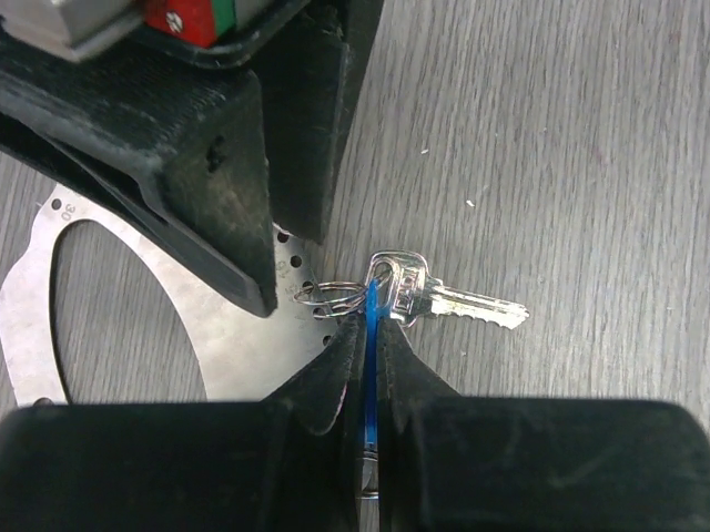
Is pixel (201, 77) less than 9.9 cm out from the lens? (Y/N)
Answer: Y
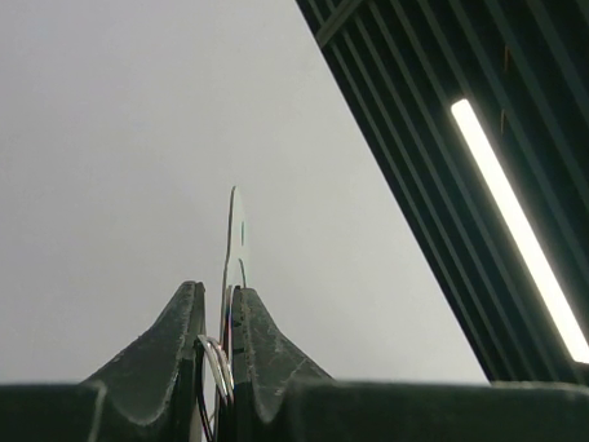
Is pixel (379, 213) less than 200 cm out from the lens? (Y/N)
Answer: Y
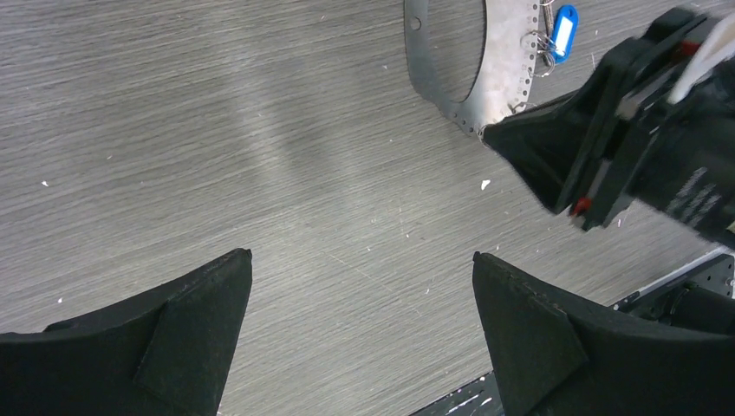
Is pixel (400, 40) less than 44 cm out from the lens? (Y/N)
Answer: Y
